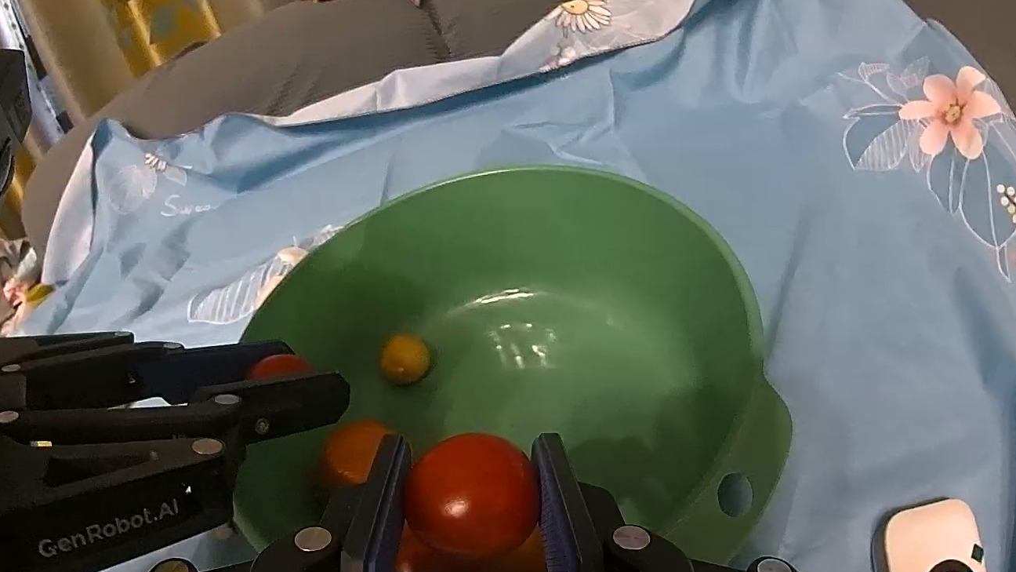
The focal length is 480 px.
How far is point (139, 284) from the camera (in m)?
0.396
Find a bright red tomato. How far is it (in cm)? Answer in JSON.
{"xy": [473, 489], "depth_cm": 9.8}
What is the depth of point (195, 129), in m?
0.496
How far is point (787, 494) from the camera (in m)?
0.164
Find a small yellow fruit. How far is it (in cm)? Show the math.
Position in the image: (404, 357)
Edges: (380, 359), (430, 359)
Span in pixels = 430 − 380 = 50 px
Physical span ≈ 2.6 cm
Distance = focal length × physical span ÷ span in pixels = 480 × 2.6 ÷ 50 = 25.0 cm
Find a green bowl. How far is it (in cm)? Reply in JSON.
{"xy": [578, 304], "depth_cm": 24.6}
